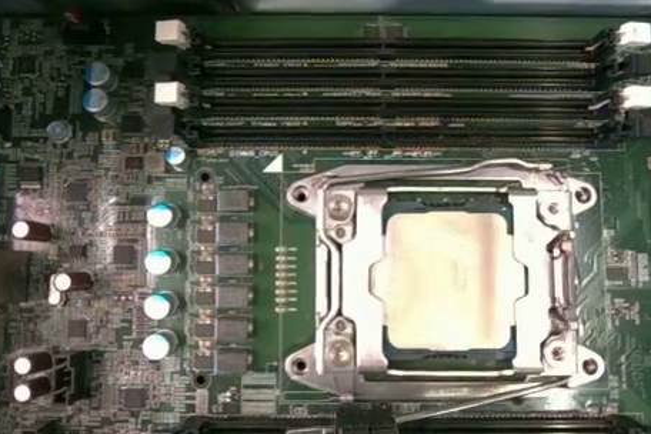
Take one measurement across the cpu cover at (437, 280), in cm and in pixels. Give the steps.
Physical span ≈ 8.3 cm
Endpoints: (315, 286), (575, 275)
Span in pixels = √((575 - 315)² + (286 - 275)²) = 260 px
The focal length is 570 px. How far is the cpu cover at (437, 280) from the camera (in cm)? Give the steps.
Distance from the camera = focal length × physical span / span in pixels = 570 × 8.3 / 260 = 18.2 cm
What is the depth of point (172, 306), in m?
0.179
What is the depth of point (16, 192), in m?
0.188
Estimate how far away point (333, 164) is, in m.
0.189
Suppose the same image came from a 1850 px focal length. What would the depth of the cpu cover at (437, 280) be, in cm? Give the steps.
Distance from the camera = focal length × physical span / span in pixels = 1850 × 8.3 / 260 = 59.1 cm
